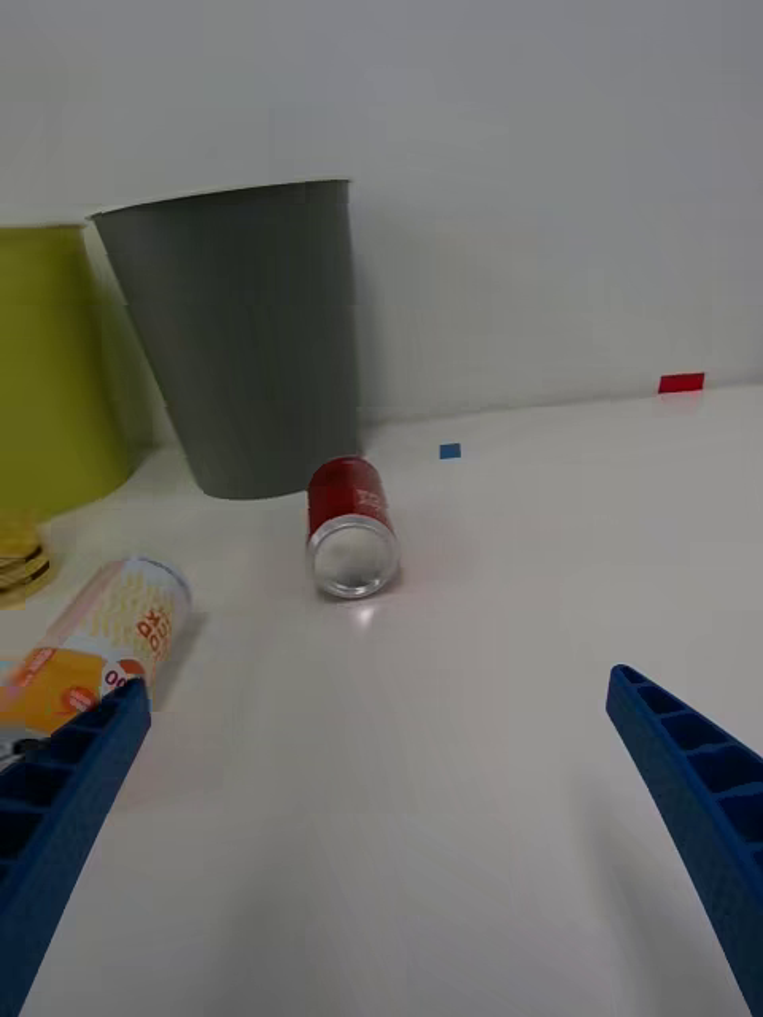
Operator: From this photo, how wide is the slim red metal can?
Robot: 47 millimetres
Operator: what is distance of the slim red metal can to the camera
Robot: 340 millimetres
